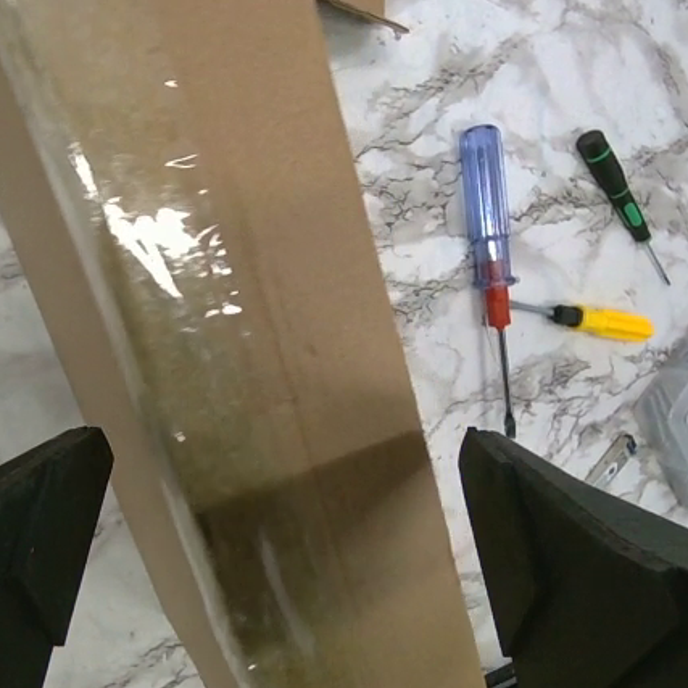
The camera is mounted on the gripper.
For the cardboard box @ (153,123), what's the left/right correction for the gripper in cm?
2.2 left
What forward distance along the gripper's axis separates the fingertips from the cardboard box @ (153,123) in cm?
2.6
